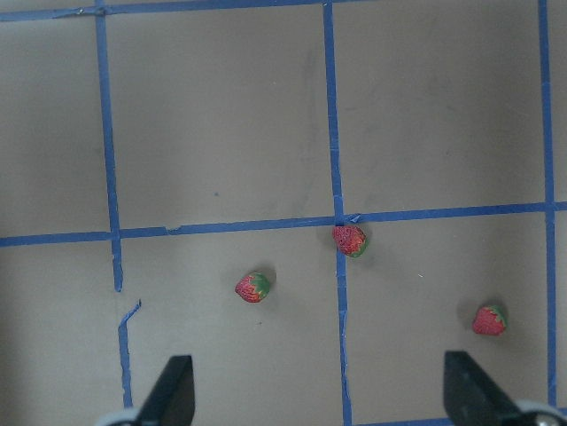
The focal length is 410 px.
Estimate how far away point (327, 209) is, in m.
0.447
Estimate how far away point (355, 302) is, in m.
0.455
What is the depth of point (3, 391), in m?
0.450
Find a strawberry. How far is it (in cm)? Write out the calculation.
Pixel: (489, 323)
Edge pixels: (489, 305), (489, 335)
Apparent size = 335 - 305 = 30 px
True size: about 3.1 cm
Depth = focal length * true size / apparent size = 410 * 3.1 / 30 = 42.4 cm
